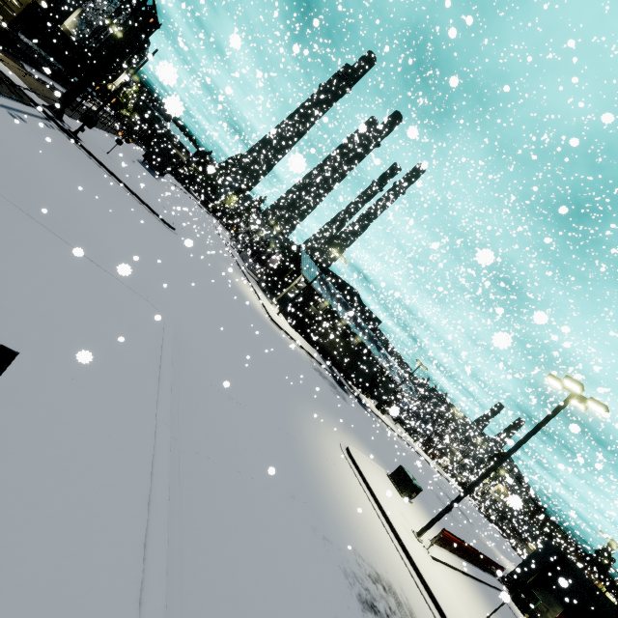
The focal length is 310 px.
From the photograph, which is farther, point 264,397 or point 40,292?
point 264,397

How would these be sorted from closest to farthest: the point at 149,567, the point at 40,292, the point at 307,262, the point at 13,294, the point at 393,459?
the point at 149,567 → the point at 13,294 → the point at 40,292 → the point at 393,459 → the point at 307,262

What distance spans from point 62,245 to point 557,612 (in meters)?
35.1

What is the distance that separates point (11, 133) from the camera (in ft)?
39.8

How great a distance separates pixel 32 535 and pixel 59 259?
6589mm

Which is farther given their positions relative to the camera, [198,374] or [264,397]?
[264,397]

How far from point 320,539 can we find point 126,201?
20333mm

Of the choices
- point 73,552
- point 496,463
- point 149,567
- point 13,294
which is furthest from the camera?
point 496,463

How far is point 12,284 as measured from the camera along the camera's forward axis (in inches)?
227

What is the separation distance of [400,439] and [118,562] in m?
46.1

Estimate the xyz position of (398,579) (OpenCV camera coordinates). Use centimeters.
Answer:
(294, 890, 1016)

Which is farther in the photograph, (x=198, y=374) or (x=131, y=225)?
(x=131, y=225)

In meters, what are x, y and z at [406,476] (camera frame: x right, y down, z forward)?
(5.78, 9.97, 18.39)

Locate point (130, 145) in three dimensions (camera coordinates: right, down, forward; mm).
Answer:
(-28486, -26170, 49406)

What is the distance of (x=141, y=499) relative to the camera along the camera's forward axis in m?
4.59

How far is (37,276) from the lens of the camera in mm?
6492

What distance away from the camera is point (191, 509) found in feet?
18.3

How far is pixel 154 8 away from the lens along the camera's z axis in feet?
57.0

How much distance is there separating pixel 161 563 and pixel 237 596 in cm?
174

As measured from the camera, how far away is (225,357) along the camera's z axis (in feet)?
41.5

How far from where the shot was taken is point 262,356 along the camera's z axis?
17.4m

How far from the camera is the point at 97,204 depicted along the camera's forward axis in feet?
46.4

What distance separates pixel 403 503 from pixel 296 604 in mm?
13432
